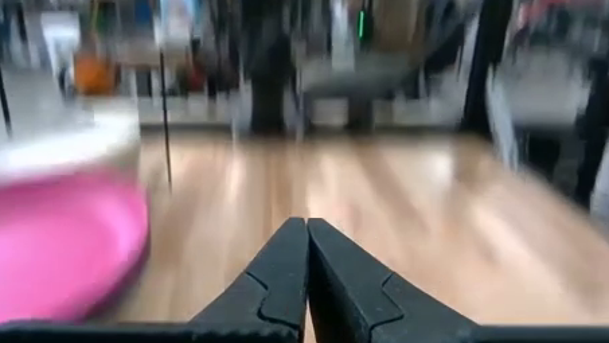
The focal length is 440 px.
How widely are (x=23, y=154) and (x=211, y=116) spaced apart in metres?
0.420

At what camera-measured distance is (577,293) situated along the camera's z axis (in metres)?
0.407

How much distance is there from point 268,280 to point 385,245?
1.344 feet

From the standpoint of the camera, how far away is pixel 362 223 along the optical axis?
50.7 cm

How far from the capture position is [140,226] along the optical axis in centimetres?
29.6

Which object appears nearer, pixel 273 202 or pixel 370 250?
pixel 370 250

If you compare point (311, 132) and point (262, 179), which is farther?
point (311, 132)

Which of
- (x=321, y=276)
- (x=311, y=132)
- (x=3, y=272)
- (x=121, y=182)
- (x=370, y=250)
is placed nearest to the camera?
(x=321, y=276)

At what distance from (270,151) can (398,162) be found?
0.204 meters

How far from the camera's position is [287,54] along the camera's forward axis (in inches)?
26.87

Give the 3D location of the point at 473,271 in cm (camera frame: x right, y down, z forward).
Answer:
(16.1, 9.5, 43.1)

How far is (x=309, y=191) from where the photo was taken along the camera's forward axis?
0.582m

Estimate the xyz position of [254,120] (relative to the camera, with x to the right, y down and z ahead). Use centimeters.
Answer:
(-8.8, -8.9, 75.4)

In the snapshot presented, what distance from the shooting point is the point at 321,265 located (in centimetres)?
8.3

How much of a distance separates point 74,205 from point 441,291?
0.324 meters

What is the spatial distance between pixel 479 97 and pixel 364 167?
26.1 centimetres

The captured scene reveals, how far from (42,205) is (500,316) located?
0.388 m

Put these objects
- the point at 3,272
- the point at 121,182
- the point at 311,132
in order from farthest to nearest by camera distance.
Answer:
the point at 311,132, the point at 121,182, the point at 3,272

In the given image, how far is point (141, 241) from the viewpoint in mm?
281

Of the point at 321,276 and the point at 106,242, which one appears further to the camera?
the point at 106,242

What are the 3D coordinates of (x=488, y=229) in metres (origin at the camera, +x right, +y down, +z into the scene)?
(0.206, 0.065, 0.508)

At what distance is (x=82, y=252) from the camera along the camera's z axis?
0.296 metres

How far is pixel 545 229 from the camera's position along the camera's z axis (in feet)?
1.687
